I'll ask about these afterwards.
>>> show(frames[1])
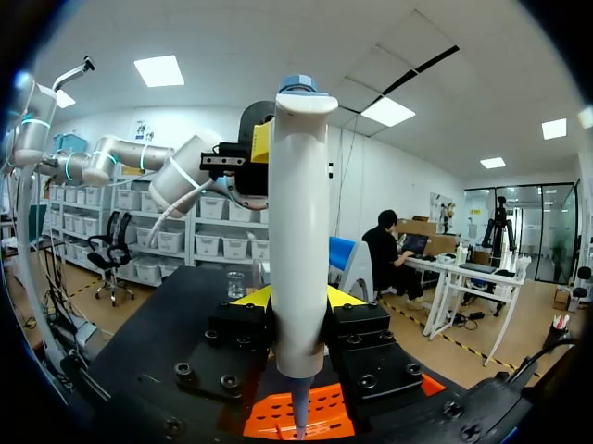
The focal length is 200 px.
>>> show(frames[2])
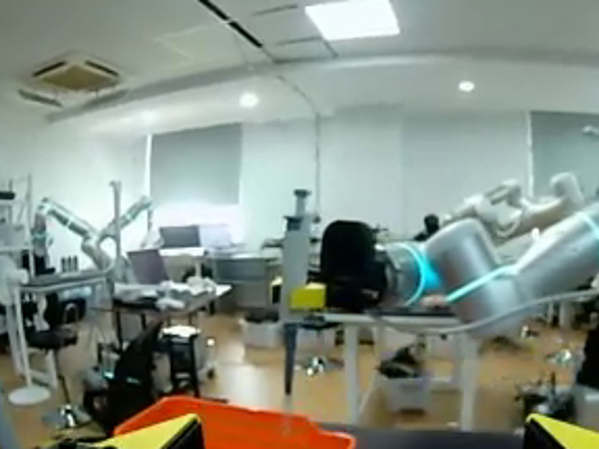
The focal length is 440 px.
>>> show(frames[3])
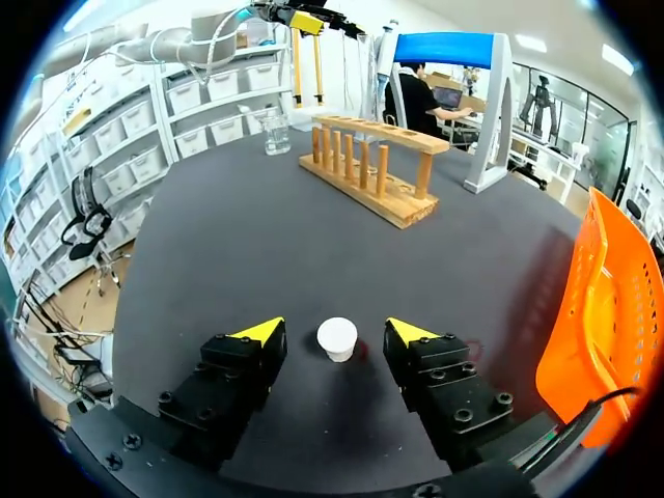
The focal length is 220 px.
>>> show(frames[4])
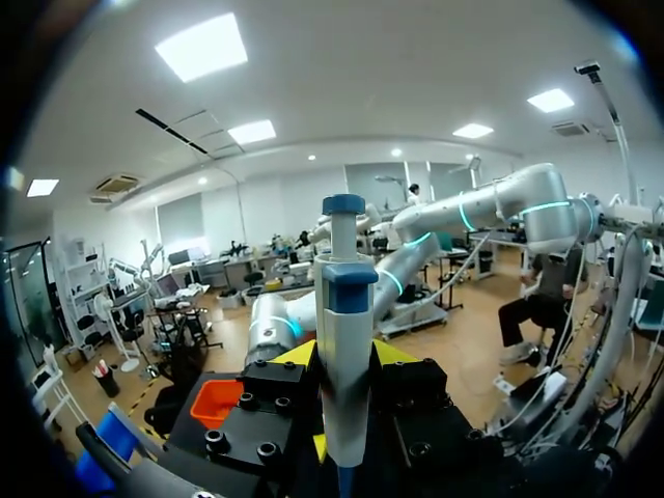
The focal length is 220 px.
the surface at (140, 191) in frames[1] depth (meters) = 1.73
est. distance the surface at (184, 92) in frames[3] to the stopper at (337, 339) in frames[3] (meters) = 1.97
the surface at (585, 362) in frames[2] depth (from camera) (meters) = 1.74
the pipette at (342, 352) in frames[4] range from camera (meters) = 0.09
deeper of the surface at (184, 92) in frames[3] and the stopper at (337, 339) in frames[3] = surface at (184, 92) in frames[3]
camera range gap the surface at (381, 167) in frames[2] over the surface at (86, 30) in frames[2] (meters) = 2.35
